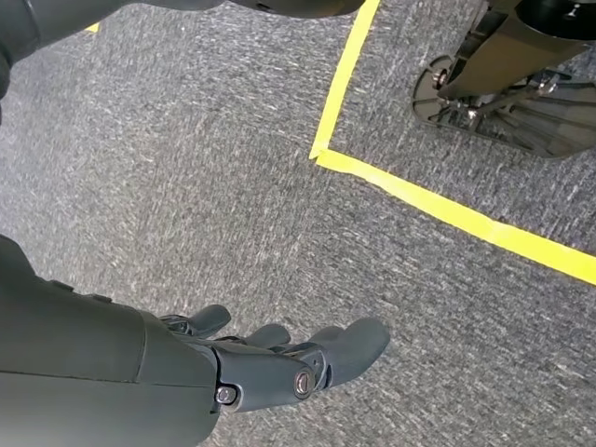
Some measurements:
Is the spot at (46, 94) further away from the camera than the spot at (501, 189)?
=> Yes.
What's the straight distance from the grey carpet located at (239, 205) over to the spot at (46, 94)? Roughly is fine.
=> The distance is about 30 inches.
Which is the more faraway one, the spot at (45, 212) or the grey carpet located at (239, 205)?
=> My answer is the spot at (45, 212).
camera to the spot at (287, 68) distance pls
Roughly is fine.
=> Its depth is about 22 inches.
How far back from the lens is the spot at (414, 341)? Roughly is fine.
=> 17 inches, roughly.
